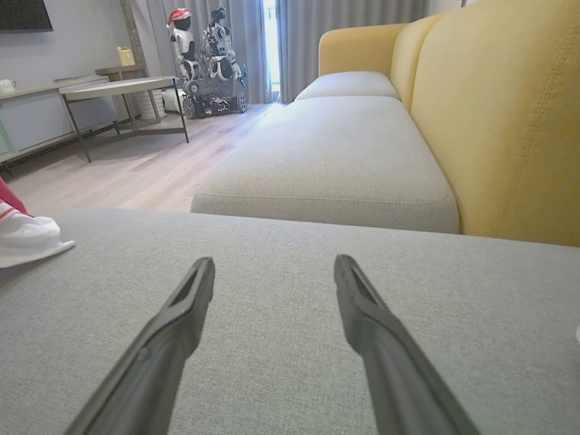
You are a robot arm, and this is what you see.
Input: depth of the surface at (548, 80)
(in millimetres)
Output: 411 mm
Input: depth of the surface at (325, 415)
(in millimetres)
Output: 189 mm
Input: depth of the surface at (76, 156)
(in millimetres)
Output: 2218 mm
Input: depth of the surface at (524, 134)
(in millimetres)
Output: 448 mm
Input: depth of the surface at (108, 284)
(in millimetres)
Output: 316 mm
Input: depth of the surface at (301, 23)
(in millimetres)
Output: 3365 mm
